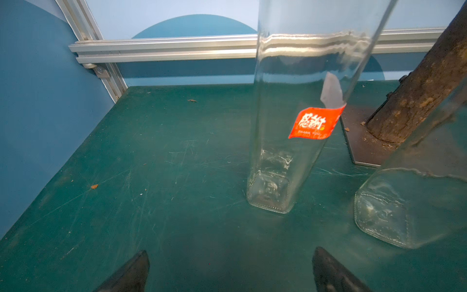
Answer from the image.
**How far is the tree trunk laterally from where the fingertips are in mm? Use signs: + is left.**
-220

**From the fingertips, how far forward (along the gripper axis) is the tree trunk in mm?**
160

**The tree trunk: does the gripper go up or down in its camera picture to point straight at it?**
up

